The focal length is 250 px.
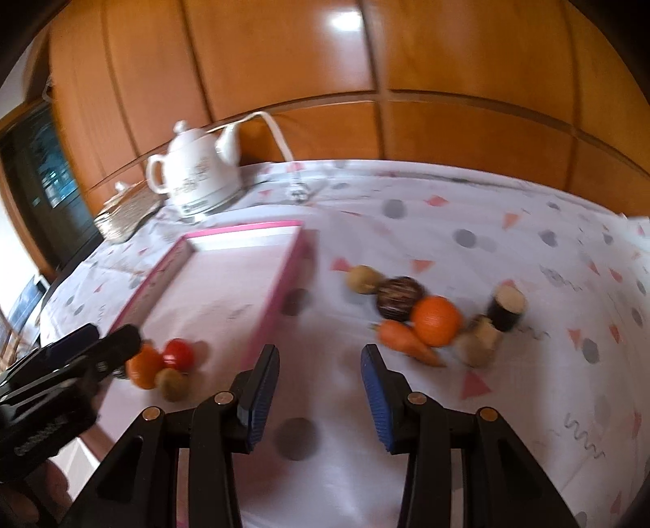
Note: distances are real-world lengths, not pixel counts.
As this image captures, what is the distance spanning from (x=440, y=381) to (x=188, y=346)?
0.656 feet

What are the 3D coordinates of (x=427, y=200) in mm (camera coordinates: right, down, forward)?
(139, -106, 288)

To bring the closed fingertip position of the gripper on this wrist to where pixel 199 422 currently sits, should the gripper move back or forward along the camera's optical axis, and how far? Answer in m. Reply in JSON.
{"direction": "back", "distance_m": 0.067}

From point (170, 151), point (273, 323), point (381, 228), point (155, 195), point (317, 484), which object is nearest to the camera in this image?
point (317, 484)

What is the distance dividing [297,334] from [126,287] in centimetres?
31.3

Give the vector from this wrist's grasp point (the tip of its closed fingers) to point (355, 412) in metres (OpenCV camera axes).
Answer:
(0.023, 0.049, 0.020)

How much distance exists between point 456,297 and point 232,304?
8.44 inches

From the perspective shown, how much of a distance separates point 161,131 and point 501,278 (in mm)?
817

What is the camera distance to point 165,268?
0.28 m

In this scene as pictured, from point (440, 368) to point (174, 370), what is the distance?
0.20 metres

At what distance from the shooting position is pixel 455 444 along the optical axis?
0.06 meters

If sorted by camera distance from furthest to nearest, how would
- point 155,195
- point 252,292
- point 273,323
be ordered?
point 155,195, point 252,292, point 273,323

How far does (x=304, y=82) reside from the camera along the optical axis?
34.5 centimetres

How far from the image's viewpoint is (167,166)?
1.194ft

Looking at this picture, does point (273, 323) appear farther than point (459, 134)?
No

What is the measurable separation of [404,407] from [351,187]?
0.38m

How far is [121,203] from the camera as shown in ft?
1.47

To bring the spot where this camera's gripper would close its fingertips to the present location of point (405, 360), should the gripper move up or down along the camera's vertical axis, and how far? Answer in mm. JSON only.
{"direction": "down", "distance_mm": 21}

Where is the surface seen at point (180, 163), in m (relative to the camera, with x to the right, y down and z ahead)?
(-0.244, -0.211, 0.354)

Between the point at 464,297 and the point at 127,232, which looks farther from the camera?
the point at 127,232

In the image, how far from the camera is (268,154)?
1.573 ft

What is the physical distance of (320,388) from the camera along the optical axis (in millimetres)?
165

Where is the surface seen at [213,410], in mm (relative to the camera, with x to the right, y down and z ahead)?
(-34, 41, 68)

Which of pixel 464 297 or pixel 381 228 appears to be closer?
pixel 464 297

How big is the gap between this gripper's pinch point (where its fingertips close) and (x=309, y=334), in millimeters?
71

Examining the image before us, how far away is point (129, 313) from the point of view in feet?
0.75

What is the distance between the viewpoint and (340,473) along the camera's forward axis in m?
0.12
